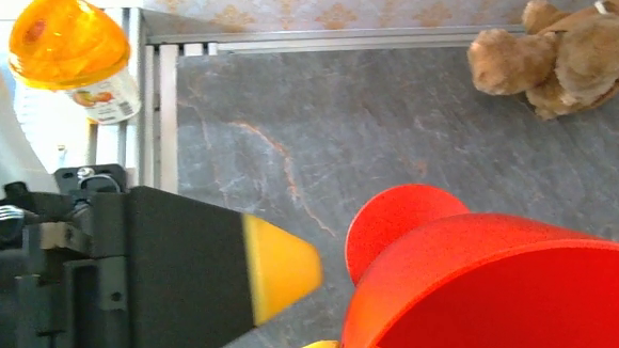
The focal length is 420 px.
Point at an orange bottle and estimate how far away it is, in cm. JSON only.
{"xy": [69, 49], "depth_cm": 36.6}
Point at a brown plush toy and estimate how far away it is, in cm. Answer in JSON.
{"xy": [572, 60], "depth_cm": 38.3}
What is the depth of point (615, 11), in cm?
49.2
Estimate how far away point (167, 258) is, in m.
0.12
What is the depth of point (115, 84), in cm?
40.0
